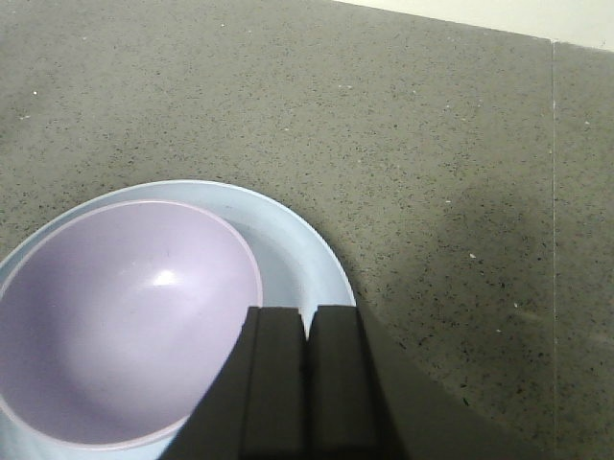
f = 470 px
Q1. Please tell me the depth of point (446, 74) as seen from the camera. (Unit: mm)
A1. The camera is 464 mm from point (446, 74).

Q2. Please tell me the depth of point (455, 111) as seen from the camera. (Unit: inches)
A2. Approximately 16.9 in.

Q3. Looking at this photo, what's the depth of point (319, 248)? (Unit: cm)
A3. Depth: 30.5 cm.

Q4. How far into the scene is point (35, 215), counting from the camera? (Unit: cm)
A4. Looks like 34.8 cm.

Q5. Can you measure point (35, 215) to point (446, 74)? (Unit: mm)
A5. The distance is about 376 mm.

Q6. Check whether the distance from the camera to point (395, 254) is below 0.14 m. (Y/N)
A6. N

